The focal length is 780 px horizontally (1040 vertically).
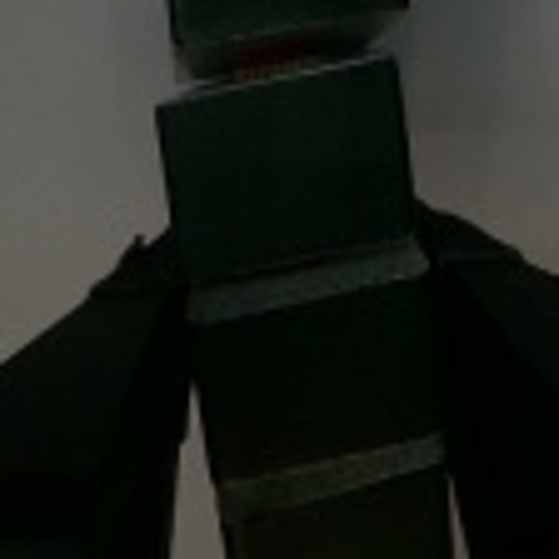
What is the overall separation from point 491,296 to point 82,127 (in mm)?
117

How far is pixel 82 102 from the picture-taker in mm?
187

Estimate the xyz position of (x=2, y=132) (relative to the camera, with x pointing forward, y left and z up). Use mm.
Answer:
(191, 69, 27)

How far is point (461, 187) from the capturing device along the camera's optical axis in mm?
181

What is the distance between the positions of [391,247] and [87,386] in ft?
0.146

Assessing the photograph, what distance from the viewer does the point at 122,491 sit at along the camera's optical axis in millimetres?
85

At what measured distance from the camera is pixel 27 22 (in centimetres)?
18.5

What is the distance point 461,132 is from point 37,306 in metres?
0.110

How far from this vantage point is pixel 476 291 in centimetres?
10.6

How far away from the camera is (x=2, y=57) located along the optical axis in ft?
0.614

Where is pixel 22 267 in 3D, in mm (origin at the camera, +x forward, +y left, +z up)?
(197, 65, 3)

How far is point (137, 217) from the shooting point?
0.632 feet

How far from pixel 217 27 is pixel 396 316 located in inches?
1.55

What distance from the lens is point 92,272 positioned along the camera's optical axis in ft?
0.645

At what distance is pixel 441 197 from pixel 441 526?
79mm

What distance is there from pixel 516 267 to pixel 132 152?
0.106 m

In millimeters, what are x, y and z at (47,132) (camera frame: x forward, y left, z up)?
(190, 57, 27)

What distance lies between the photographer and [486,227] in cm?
18.2
